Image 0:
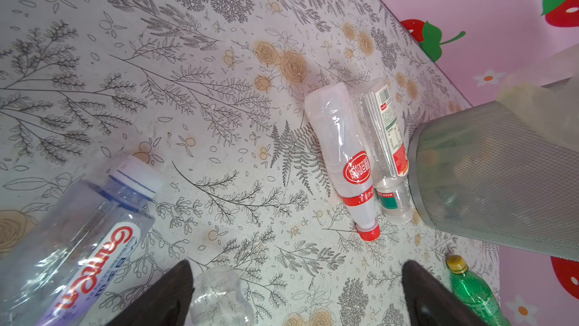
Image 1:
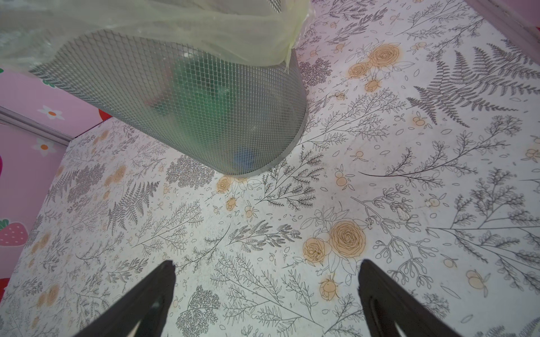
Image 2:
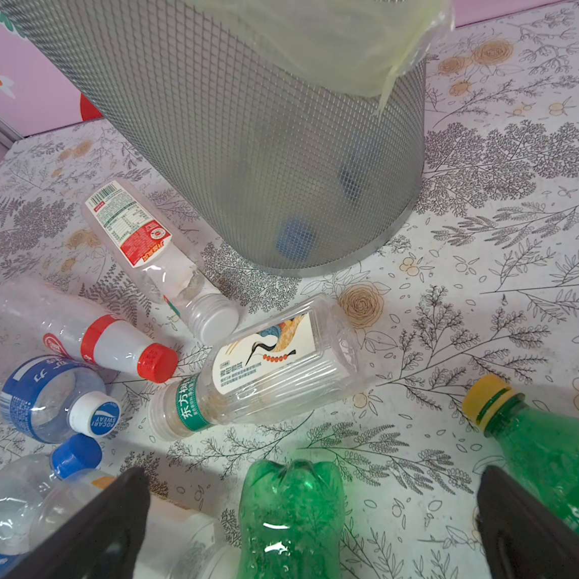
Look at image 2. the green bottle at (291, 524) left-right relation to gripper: Left
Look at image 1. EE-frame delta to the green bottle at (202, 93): Left: 2.1 inches, up: 2.5 inches, forward: 4.4 inches
